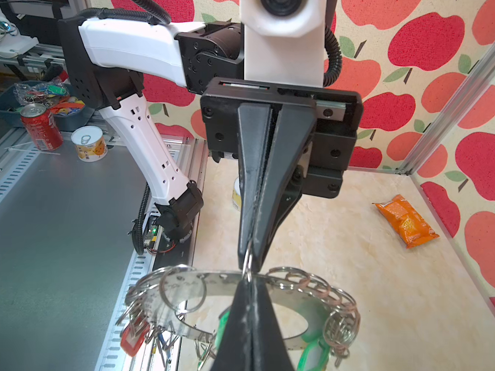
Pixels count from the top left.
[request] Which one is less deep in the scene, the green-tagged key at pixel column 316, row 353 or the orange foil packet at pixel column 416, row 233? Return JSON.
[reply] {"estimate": "green-tagged key"}
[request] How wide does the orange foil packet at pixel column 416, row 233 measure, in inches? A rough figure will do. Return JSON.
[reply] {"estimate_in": 3}
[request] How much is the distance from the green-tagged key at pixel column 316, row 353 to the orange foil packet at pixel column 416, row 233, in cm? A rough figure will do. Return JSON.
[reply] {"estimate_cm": 66}
